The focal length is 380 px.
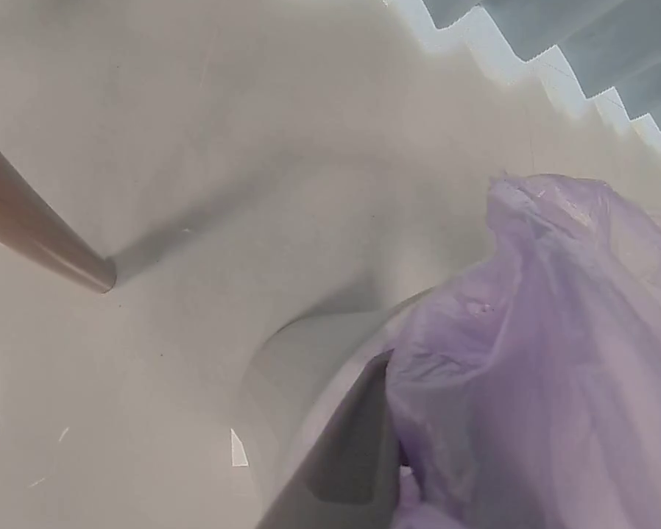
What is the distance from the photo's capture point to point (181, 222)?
357 mm

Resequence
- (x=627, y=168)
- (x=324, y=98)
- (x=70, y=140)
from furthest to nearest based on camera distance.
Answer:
1. (x=627, y=168)
2. (x=324, y=98)
3. (x=70, y=140)

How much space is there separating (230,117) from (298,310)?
0.685ft

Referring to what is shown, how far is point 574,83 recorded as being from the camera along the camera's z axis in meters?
0.587

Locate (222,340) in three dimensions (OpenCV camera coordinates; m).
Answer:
(-0.100, 0.072, 0.364)

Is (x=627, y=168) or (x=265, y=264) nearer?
(x=265, y=264)

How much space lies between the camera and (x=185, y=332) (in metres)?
0.353

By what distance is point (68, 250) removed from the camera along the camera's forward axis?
199mm

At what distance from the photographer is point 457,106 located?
499 millimetres

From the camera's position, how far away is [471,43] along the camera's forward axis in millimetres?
515

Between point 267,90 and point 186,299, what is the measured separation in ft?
0.763

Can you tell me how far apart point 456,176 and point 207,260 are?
328 mm

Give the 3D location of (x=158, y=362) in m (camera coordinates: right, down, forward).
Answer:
(-0.153, 0.092, 0.343)

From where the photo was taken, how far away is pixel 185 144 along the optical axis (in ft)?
1.184

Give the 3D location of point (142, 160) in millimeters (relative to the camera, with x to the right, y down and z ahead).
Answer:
(-183, -91, 345)

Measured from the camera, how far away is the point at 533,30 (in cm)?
45.0

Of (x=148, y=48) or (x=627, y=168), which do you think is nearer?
(x=148, y=48)

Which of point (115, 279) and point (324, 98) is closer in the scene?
point (115, 279)

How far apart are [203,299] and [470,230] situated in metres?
0.336

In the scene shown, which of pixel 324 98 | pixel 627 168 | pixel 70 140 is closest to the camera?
pixel 70 140

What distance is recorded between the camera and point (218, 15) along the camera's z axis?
1.236 feet

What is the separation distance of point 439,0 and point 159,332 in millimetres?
522

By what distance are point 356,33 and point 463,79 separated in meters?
0.186
